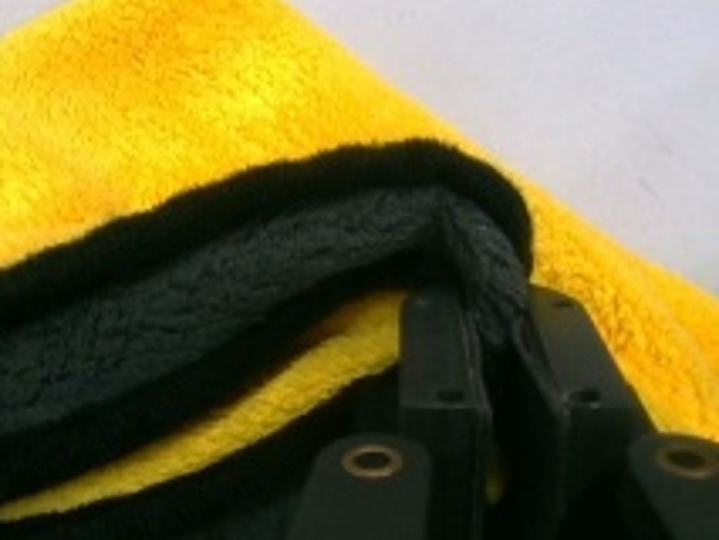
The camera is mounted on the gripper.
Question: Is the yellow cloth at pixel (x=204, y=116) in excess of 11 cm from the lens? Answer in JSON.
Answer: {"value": true}

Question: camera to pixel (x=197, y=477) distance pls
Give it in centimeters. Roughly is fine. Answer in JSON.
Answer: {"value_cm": 13}

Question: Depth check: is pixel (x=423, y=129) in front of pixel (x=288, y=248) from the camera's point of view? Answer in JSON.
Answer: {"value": false}

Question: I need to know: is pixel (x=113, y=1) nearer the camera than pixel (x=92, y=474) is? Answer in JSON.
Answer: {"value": false}

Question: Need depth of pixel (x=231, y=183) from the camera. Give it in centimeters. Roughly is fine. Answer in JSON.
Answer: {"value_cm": 14}

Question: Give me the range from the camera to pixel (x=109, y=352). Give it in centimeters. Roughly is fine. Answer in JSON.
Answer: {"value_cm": 13}

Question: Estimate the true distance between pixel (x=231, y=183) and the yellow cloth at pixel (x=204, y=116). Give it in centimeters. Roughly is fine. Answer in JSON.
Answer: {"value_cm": 4}

